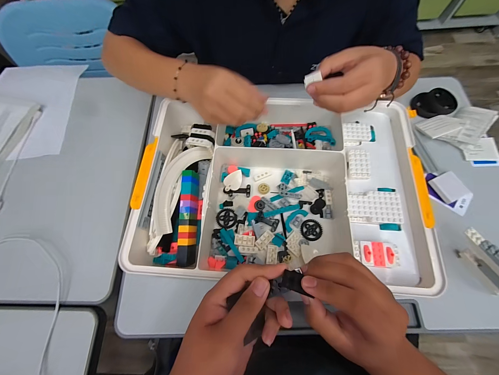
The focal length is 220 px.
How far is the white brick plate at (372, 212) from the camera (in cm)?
32.7
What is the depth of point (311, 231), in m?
0.365
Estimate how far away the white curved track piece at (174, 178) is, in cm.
34.1
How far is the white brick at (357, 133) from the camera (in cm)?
37.3
